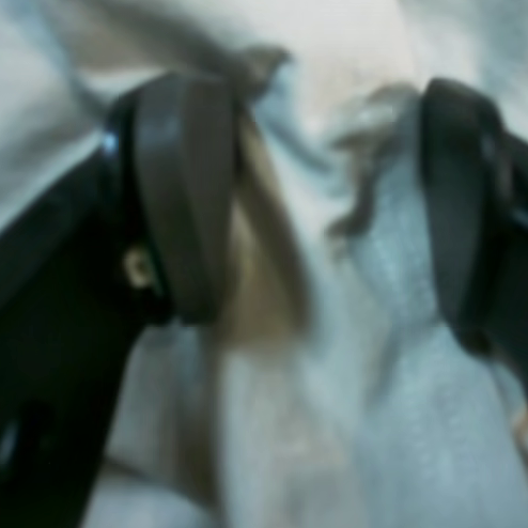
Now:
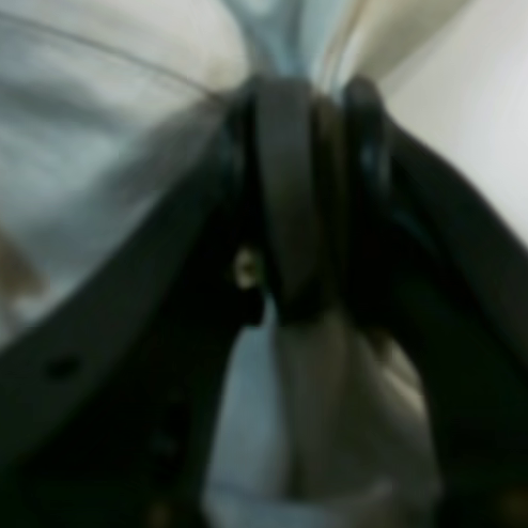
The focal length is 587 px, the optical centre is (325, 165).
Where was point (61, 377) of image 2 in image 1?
on the gripper
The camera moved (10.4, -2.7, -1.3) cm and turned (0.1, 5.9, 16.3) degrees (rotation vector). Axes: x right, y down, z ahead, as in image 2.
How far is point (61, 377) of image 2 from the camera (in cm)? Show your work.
Match in image 1: it moves with the camera, so can't triangulate
Estimated depth ≈ 5.5 cm
